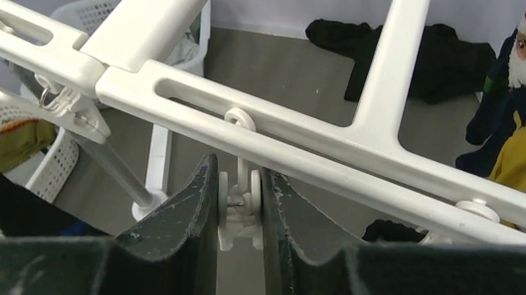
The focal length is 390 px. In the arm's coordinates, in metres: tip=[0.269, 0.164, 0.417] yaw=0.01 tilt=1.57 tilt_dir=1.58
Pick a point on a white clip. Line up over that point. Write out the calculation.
White clip: pixel (241, 201)
Where the gripper would land: (243, 165)
Gap right in the picture ≈ 0.003 m
Gap up in the picture ≈ -0.023 m
Picture right, in the arm's axes = (cos(yaw), sin(yaw)) = (cos(0.01), sin(0.01)) = (1.000, 0.010)
Picture up, in the arm's axes = (-sin(yaw), cos(yaw)) = (-0.010, 1.000)
Move = gap right * picture right + gap up * picture up = 0.003 * (1.000, 0.010) + (-0.023) * (-0.010, 1.000) = (0.003, -0.023) m
Target = tip + move = (0.269, 0.164) + (0.003, -0.023) = (0.272, 0.141) m
Length of the move = sqrt(0.003^2 + (-0.023)^2) = 0.023 m
Lined up before the move (within 0.02 m)? 0.023 >= 0.02, so no
